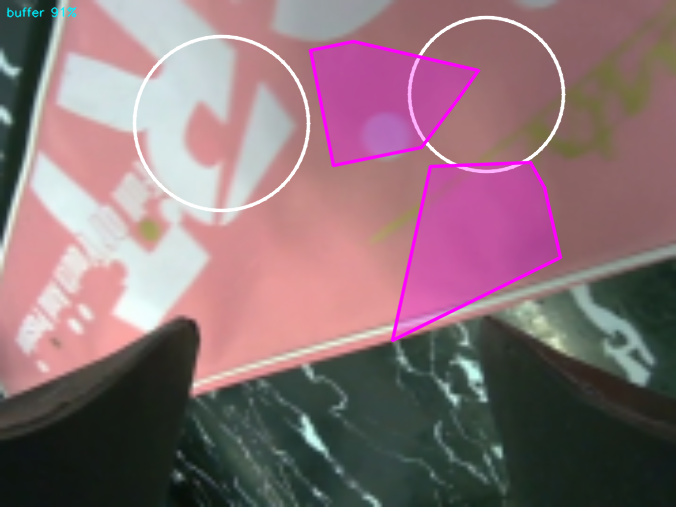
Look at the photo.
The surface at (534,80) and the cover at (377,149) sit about 5.3 cm from each other.
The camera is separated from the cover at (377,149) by 16.6 cm.
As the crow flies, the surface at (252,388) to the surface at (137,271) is 9.5 cm.
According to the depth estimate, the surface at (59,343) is 32.7 cm from the camera.
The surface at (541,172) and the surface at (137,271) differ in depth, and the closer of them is the surface at (541,172).
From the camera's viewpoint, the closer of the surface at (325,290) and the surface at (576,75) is the surface at (576,75).
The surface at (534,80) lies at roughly 13.4 cm from the camera.
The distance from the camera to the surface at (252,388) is 29.0 cm.
